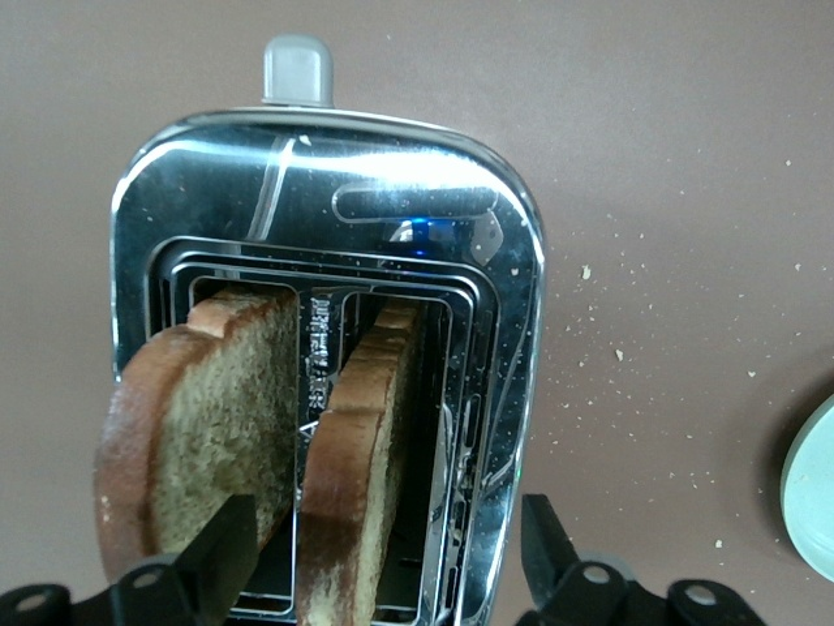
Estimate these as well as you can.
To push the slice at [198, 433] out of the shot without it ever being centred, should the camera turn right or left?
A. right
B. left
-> A
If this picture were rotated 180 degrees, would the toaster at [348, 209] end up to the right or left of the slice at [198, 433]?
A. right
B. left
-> B
